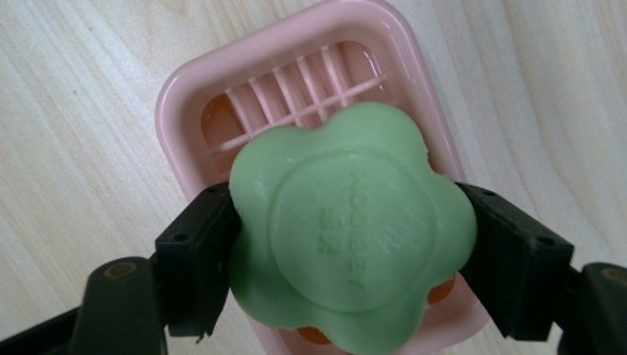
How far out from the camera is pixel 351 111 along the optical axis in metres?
0.075

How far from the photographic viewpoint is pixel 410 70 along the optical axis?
0.318ft

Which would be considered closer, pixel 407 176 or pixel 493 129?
pixel 407 176

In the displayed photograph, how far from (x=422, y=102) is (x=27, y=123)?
0.154 meters

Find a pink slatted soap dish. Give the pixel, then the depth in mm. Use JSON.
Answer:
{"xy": [311, 82], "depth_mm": 113}

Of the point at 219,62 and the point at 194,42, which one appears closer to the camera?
the point at 219,62

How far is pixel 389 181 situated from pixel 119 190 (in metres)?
0.119

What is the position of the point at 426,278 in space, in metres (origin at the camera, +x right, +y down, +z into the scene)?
(0.025, 0.023, 0.072)

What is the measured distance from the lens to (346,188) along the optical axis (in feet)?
0.224

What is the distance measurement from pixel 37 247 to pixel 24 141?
47mm

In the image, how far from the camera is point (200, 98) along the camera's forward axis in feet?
0.334

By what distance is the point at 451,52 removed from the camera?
126 mm

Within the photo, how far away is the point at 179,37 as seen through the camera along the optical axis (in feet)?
0.411

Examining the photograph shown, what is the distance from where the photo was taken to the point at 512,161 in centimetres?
13.4

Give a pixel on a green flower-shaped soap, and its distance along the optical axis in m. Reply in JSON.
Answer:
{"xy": [352, 228], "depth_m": 0.069}

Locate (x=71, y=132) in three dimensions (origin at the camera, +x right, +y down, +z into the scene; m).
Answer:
(-0.100, -0.018, 0.132)

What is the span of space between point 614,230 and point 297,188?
15.2 centimetres

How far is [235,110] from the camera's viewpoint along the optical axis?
0.393 ft

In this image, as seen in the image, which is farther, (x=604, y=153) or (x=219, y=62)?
(x=604, y=153)
